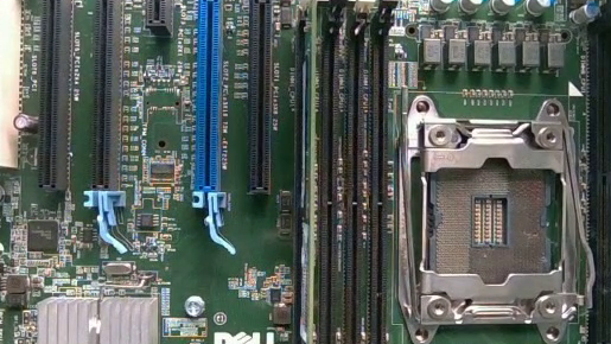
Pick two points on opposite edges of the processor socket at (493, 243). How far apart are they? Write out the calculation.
Physical size: about 8.3 cm
Opposite edges: (493, 120), (494, 323)
Apparent size = sqrt((494 - 493)^2 + (323 - 120)^2) = 203 px
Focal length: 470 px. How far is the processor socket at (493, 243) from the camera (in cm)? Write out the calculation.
Depth = focal length * physical size / apparent size = 470 * 8.3 / 203 = 19.2 cm
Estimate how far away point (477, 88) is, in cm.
19.6
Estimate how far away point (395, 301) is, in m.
0.19
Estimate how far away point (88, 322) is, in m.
0.18
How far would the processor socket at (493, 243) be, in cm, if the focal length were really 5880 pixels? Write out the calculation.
Depth = focal length * physical size / apparent size = 5880 * 8.3 / 203 = 240.4 cm
